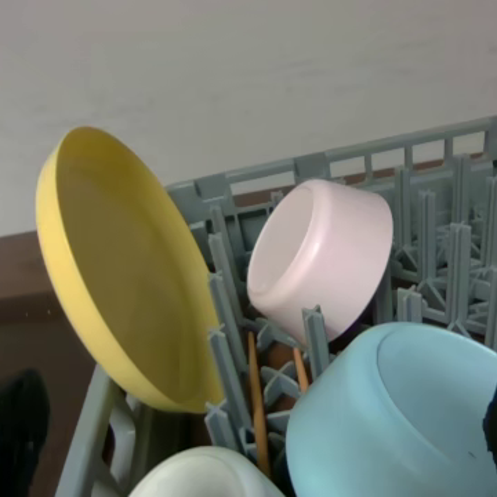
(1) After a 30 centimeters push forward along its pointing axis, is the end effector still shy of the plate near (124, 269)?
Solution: nope
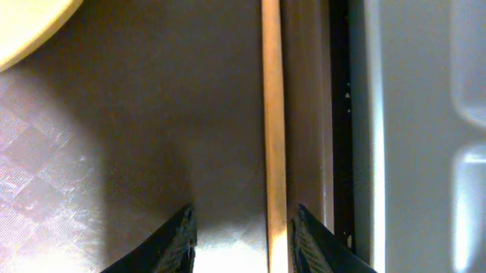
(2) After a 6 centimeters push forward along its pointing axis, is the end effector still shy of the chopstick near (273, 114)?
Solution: nope
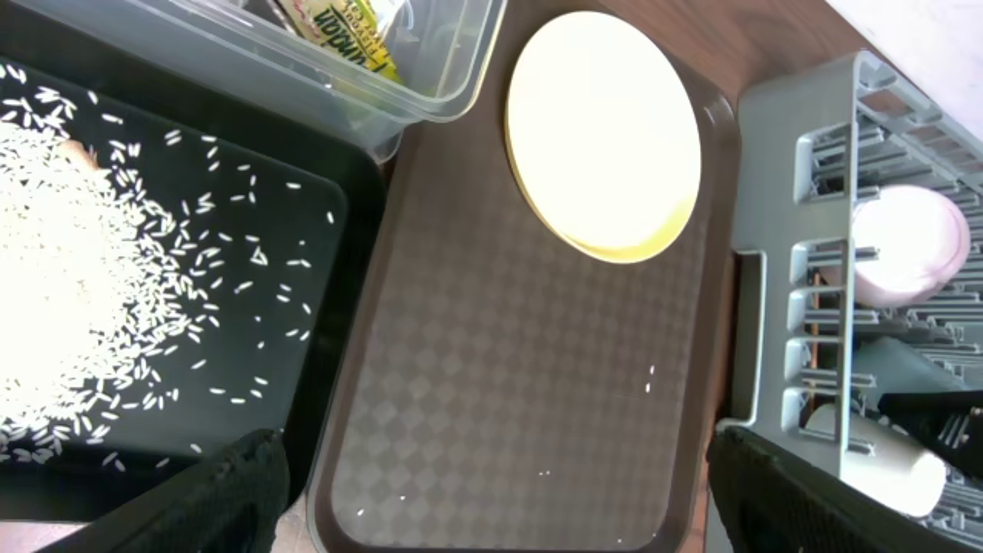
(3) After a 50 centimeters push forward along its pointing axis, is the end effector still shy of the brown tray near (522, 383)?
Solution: nope
